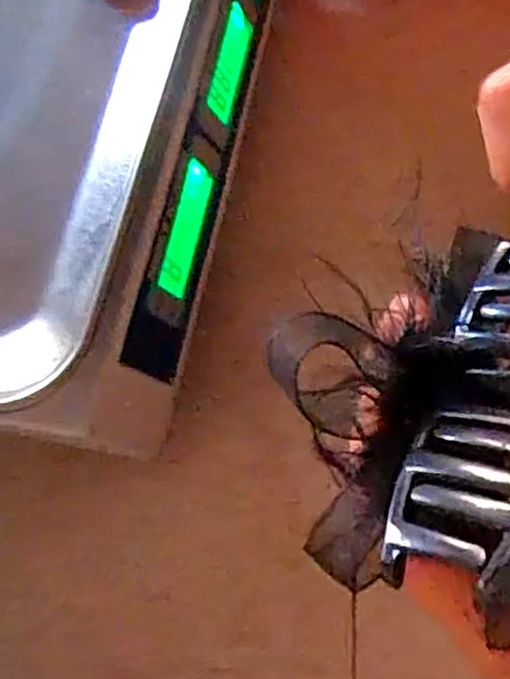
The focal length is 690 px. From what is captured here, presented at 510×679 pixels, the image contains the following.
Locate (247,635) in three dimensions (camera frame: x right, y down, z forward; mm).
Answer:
(-1, 115, 301)

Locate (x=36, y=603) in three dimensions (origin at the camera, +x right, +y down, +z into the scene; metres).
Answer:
(-0.086, 0.102, 0.307)

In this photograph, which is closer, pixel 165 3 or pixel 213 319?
pixel 165 3

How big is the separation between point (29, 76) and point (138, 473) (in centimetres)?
38.0

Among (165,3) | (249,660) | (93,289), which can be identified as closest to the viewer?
(93,289)

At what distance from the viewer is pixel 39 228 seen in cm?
66.5

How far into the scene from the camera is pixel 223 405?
1.028 feet

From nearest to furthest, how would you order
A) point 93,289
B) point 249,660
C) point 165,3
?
1. point 93,289
2. point 165,3
3. point 249,660

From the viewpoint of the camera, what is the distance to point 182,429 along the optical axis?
31.3 cm

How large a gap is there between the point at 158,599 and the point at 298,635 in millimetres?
58

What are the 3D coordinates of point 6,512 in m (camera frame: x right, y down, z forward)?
(-0.101, 0.068, 0.313)

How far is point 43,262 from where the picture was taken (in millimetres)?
687

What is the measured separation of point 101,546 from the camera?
310mm

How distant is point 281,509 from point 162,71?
0.609 feet

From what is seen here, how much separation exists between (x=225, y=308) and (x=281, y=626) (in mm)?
132

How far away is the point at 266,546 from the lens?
307 millimetres

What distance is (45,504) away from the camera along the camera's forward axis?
0.31m

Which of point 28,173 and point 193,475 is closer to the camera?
point 193,475

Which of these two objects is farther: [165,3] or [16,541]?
[16,541]

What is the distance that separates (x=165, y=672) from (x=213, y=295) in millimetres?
150

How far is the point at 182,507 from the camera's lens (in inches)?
12.27

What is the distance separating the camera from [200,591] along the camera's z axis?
0.31 meters

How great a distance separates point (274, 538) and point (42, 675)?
100 mm
